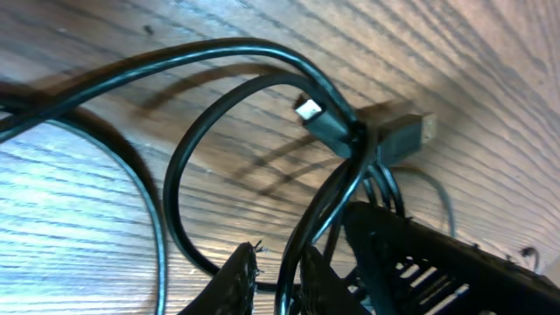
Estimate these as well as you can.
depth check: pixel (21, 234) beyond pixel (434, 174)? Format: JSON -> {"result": false}
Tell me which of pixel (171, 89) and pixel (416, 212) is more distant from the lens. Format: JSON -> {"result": "pixel (416, 212)"}
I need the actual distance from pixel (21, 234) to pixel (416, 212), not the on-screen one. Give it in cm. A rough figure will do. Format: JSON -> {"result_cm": 21}
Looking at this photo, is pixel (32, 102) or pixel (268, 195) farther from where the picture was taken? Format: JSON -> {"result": "pixel (268, 195)"}
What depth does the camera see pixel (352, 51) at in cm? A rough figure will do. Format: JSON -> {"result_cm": 11}
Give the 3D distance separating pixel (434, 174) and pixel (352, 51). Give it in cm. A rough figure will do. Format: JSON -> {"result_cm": 12}
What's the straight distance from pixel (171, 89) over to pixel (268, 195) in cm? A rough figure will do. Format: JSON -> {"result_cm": 6}
